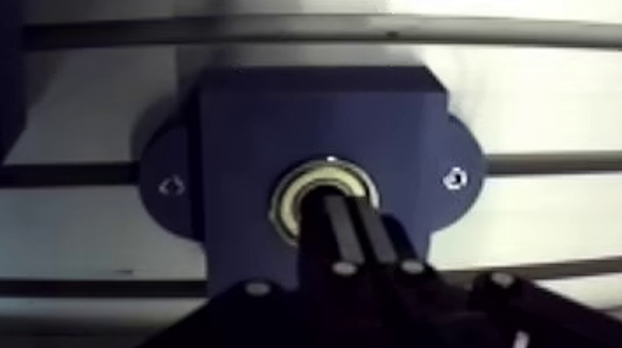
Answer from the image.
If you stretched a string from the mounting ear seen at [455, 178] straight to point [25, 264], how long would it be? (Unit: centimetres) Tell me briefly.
About 16.2 cm.

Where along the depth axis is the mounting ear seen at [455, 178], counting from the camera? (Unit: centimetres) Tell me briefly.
Maybe 23.2 cm.

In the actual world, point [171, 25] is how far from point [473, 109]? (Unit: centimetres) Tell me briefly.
Around 10.7 cm, point to point.

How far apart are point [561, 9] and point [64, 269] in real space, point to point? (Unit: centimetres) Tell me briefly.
Around 20.4 cm.

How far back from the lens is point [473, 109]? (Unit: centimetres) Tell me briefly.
Roughly 23.1 cm.

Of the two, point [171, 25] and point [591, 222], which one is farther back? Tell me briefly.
Point [591, 222] is deeper.

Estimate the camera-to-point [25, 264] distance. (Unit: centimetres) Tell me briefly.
Close to 23.9 cm.

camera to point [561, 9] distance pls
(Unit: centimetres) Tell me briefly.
Roughly 21.7 cm.

